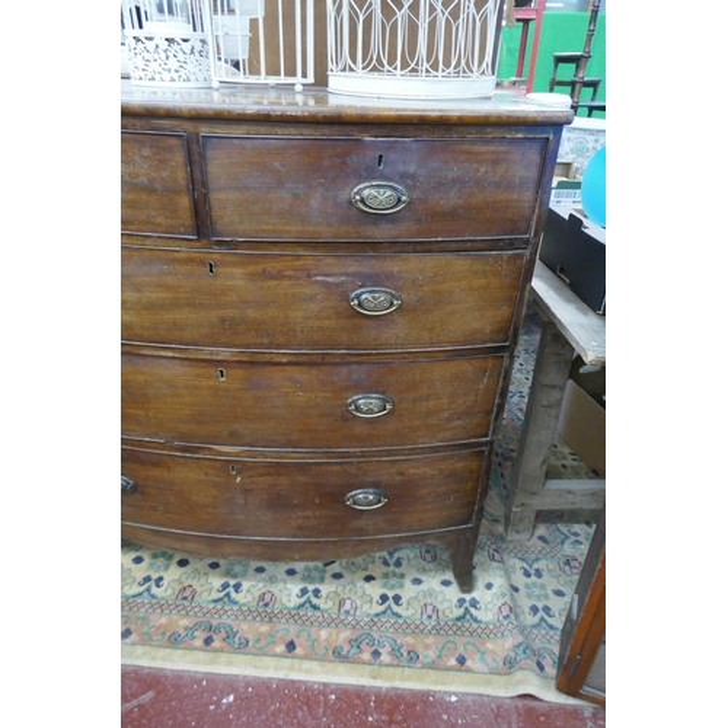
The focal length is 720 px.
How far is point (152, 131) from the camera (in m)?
1.009
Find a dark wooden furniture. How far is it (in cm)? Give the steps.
Pixel: (322, 313)
Edges: (256, 558), (379, 108)
Size in pixels = √((379 − 256)² + (558 − 108)²) = 467 px
True size ≈ 73.8 cm
Distance = focal length × true size ÷ size in pixels = 720 × 73.8 ÷ 467 = 113.8 cm
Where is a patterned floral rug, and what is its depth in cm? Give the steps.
Pixel: (374, 602)
Edges: (121, 637), (580, 571)
Size in pixels = √((580 − 121)² + (637 − 571)²) = 464 px
True size ≈ 92.6 cm
Distance = focal length × true size ÷ size in pixels = 720 × 92.6 ÷ 464 = 143.7 cm
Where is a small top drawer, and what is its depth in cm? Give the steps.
Pixel: (372, 184)
Edges: (208, 190), (537, 187)
Size in pixels = √((537 − 208)² + (190 − 187)²) = 329 px
True size ≈ 47.9 cm
Distance = focal length × true size ÷ size in pixels = 720 × 47.9 ÷ 329 = 104.8 cm
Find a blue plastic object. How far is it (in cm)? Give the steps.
Pixel: (596, 188)
Edges: (594, 223), (602, 147)
Size in pixels = √((602 − 594)² + (223 − 147)²) = 76 px
True size ≈ 14.0 cm
Distance = focal length × true size ÷ size in pixels = 720 × 14.0 ÷ 76 = 132.6 cm
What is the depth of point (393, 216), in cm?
107.1
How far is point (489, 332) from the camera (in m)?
1.182
